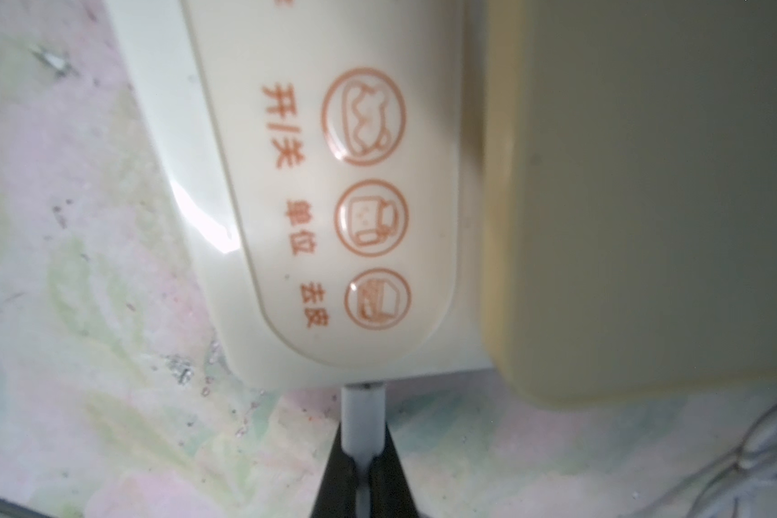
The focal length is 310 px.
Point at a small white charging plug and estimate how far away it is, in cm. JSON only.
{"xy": [362, 412], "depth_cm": 7.5}
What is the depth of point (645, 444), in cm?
11.0
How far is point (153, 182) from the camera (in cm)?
6.7
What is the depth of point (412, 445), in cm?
10.5
